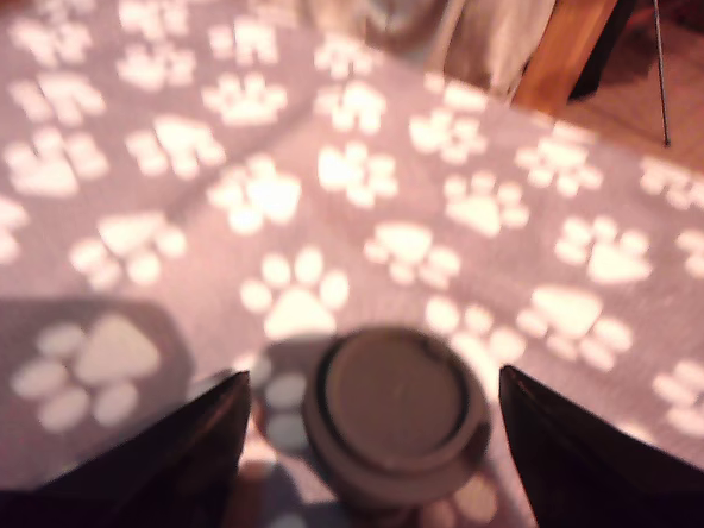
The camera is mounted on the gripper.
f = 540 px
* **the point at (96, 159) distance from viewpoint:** 0.190 m
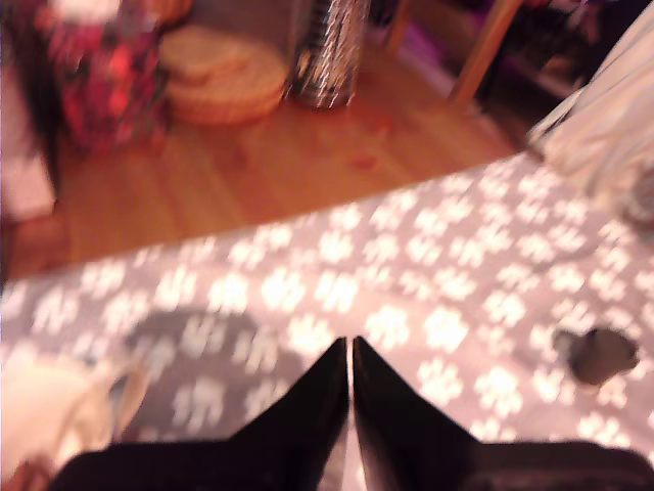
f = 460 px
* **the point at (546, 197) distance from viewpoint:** 0.505 m
